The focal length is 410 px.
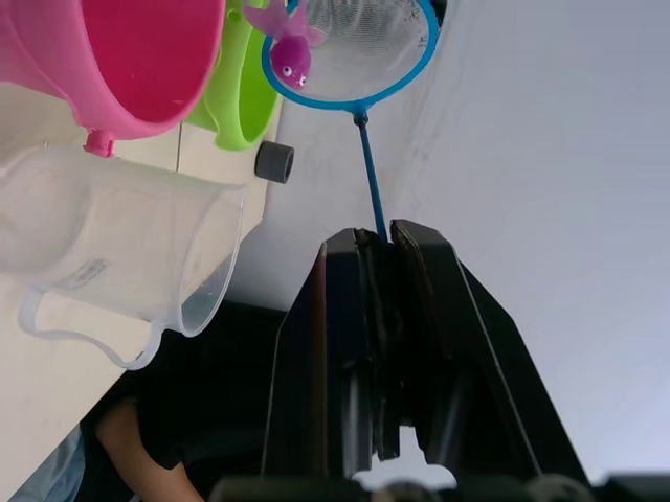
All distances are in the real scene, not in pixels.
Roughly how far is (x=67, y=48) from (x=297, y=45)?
0.083 metres

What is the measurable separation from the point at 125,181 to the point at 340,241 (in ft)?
0.609

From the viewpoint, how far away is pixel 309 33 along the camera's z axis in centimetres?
16.8

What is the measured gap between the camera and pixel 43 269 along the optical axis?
0.215 m

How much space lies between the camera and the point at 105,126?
150mm

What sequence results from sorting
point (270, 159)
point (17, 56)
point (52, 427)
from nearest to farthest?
1. point (17, 56)
2. point (52, 427)
3. point (270, 159)

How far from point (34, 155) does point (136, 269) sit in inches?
3.39

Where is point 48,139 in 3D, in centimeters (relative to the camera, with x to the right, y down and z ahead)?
(-17.0, -6.4, 23.9)

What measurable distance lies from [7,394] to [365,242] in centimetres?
28.4

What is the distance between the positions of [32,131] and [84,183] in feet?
0.148

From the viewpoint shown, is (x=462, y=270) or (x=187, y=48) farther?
(x=187, y=48)

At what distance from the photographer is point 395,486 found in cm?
6.3

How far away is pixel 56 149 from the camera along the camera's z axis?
22.5 centimetres

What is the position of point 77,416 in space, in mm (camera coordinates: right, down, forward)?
(-214, 142, 333)

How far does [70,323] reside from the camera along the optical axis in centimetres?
28.5

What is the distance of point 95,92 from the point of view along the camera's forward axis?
0.134 m

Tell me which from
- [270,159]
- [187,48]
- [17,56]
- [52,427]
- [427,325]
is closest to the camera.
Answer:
[427,325]

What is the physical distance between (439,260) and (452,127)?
2.156 ft

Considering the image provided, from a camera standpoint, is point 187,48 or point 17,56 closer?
point 17,56

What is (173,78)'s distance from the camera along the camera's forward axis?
0.649 feet

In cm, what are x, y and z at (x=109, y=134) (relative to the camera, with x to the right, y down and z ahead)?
(-8.7, -4.4, 15.6)

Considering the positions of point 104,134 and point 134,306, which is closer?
point 104,134

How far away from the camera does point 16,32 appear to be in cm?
12.3
